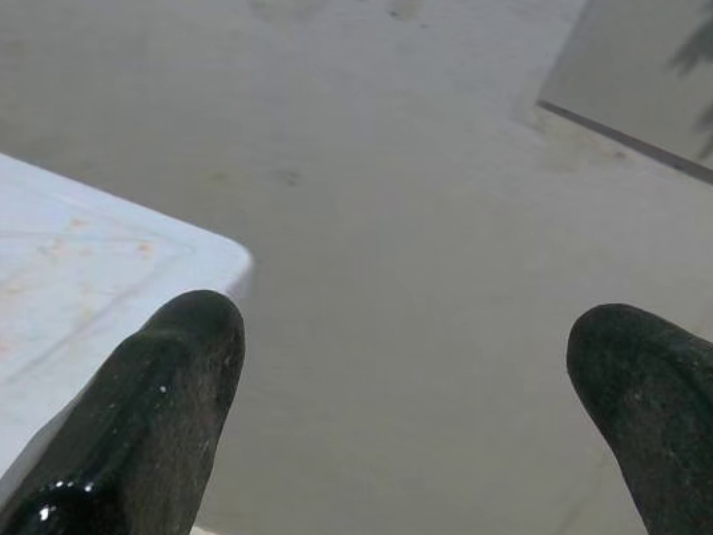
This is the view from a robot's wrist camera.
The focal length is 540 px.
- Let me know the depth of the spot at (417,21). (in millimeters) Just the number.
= 497
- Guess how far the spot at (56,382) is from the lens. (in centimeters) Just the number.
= 23.2
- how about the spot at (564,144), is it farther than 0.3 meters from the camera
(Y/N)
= Y
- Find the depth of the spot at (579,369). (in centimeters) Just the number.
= 9.9
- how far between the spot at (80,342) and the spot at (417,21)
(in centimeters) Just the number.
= 40.1
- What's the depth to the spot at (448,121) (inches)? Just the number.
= 20.9
